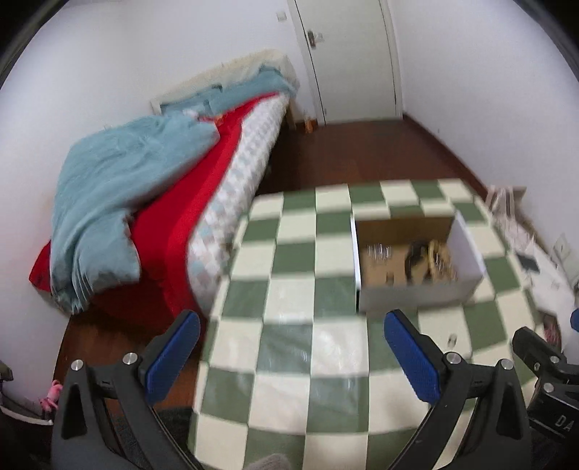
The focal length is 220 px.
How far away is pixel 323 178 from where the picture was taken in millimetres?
1375

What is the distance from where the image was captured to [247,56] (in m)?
1.536

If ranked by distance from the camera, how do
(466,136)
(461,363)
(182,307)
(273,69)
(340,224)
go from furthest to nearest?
1. (273,69)
2. (466,136)
3. (182,307)
4. (340,224)
5. (461,363)

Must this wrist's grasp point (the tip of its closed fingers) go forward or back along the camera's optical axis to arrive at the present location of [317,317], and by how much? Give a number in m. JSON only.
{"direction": "forward", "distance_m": 0.178}

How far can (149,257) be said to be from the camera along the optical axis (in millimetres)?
423

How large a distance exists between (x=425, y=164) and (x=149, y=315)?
5.717ft

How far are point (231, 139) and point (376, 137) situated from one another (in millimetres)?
1407

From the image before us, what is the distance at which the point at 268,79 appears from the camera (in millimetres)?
1558

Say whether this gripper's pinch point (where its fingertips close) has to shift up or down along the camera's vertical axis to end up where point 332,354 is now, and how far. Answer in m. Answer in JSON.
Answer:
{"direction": "down", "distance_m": 0.110}

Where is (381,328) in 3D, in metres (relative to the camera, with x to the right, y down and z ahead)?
(0.123, 0.115, 0.273)

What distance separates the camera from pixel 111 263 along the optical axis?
1.226 ft

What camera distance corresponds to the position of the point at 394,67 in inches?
58.81

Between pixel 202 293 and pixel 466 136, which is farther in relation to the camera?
pixel 466 136

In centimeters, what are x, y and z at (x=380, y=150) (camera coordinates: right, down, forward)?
(68.5, -73.1, 150.3)

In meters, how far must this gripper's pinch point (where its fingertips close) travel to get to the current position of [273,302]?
0.220

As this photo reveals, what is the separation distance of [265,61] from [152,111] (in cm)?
150.8

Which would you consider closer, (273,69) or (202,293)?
(202,293)

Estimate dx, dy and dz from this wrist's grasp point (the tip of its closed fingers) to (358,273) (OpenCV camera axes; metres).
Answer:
(0.080, 0.000, 0.128)

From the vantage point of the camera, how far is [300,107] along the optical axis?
1.974m

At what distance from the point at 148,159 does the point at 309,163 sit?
1.165m

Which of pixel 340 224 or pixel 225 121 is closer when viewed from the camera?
pixel 340 224

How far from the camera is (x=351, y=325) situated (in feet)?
0.944

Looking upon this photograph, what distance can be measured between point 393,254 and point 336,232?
0.116m

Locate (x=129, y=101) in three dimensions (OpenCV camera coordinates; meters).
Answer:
(-1.892, -1.677, 1.646)

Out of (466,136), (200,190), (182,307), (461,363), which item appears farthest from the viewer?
(466,136)

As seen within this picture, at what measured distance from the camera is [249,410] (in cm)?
23.1

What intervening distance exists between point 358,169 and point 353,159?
0.144 metres
